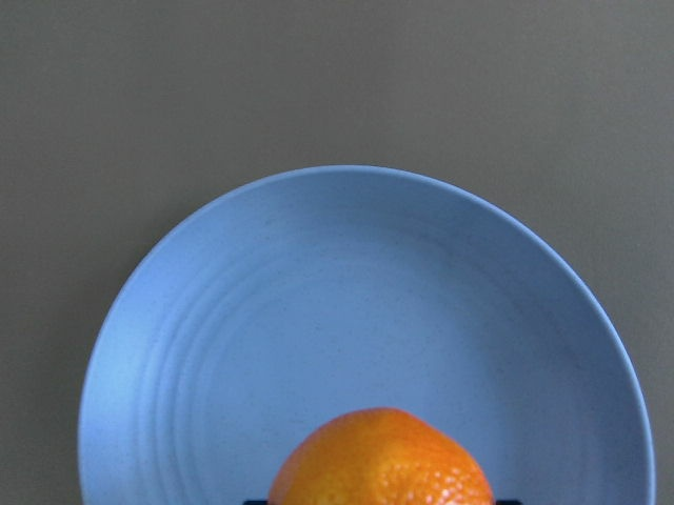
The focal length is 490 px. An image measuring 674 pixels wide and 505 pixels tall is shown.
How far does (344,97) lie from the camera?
0.220 metres

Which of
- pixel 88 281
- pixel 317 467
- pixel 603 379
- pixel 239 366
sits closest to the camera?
pixel 317 467

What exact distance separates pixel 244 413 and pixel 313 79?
153 mm

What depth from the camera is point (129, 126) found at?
0.237m

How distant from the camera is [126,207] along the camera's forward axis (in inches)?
9.24

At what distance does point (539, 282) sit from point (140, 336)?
6.47 inches

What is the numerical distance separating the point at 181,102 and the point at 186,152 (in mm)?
25

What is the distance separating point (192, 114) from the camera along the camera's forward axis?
23.2 centimetres

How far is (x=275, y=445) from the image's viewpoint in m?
0.212

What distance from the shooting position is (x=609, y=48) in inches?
7.98

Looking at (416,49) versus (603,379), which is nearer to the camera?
(603,379)

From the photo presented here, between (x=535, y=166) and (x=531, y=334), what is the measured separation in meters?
0.070

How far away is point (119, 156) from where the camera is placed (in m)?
0.237

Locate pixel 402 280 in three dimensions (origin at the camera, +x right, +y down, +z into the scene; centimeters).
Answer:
(2.7, 1.3, 20.7)

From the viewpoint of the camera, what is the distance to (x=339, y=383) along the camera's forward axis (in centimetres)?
20.9

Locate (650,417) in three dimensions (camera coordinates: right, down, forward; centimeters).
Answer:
(12.4, 6.6, 19.3)

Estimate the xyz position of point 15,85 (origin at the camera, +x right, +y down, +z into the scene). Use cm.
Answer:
(-16.7, -8.5, 25.0)

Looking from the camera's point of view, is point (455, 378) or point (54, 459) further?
point (54, 459)

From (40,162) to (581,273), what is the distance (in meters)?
0.259

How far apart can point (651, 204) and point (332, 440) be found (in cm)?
15.9

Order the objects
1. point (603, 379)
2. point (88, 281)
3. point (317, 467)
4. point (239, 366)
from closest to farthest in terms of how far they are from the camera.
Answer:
point (317, 467) → point (603, 379) → point (239, 366) → point (88, 281)

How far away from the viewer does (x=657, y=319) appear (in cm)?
19.3

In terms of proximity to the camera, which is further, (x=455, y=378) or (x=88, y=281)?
(x=88, y=281)
